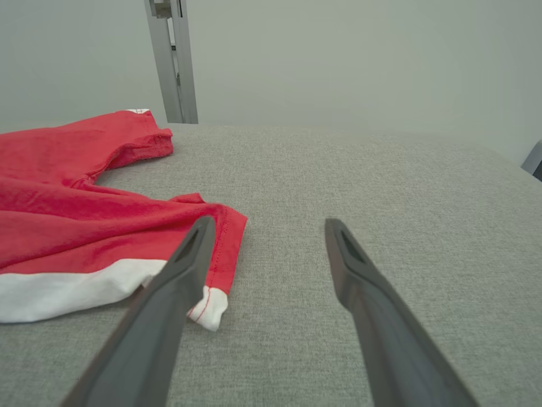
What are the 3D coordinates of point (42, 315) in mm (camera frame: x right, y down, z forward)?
(-132, 64, 151)

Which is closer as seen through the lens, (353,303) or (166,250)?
(353,303)

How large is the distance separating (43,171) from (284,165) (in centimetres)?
21.8

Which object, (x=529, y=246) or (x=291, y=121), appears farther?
(x=291, y=121)

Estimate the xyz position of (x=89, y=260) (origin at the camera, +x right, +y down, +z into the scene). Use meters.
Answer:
(-0.110, 0.035, 0.163)

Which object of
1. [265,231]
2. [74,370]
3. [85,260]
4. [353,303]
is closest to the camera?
[353,303]

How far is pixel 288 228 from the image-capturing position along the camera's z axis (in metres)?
0.220

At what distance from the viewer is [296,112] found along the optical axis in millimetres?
677

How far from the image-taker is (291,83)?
2.084 feet

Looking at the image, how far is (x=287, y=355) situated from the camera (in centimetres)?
15.1

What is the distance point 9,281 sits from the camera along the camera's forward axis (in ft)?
0.490

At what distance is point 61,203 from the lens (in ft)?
0.606

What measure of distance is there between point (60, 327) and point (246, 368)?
10.8 cm

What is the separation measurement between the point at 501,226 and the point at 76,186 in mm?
359

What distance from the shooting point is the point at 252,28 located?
0.563 metres

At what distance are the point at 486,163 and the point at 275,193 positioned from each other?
0.289 m

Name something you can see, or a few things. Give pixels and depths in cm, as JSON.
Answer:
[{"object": "white-trimmed leg", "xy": [135, 243], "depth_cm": 17.5}]

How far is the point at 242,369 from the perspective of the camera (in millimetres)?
144
